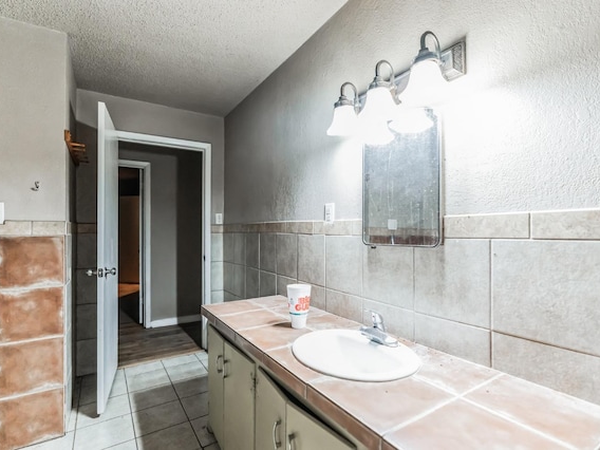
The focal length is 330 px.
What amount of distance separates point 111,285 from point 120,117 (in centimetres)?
145

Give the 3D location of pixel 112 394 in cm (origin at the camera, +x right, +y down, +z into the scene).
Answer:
(-128, 116, 228)

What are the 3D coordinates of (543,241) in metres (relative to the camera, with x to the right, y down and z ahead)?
(0.66, 0.04, 0.88)

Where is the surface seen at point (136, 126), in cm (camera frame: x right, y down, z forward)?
(-141, -85, 288)

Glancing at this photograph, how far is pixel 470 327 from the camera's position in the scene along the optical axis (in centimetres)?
105

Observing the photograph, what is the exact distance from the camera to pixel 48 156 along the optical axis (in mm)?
1878

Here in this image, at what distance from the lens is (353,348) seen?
1.24 metres

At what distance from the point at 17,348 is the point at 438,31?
98.7 inches

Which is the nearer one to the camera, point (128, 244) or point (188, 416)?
point (188, 416)

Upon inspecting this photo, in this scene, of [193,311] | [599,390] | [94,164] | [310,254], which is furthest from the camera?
[193,311]

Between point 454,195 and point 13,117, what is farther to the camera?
point 13,117

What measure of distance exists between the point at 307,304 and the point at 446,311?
0.54 meters

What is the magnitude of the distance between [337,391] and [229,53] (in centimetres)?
204

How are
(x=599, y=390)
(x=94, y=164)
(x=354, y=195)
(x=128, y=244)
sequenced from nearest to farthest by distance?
(x=599, y=390), (x=354, y=195), (x=94, y=164), (x=128, y=244)

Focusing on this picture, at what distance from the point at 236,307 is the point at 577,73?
159 centimetres

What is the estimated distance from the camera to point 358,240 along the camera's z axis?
151cm

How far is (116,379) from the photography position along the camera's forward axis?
2506 millimetres

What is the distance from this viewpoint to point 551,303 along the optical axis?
0.87 meters

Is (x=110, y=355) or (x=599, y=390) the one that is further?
(x=110, y=355)

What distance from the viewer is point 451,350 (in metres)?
1.11

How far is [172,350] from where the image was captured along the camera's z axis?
312 centimetres

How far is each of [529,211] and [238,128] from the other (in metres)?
2.50

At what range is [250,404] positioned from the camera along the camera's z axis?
127cm
